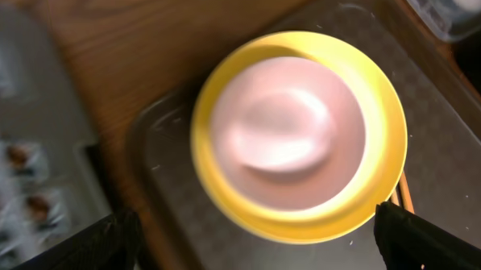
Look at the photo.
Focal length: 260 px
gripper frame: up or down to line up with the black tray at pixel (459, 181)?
Down.

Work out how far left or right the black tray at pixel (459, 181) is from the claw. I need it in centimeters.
Right 18.6 centimeters.

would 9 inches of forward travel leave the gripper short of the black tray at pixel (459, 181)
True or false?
False.

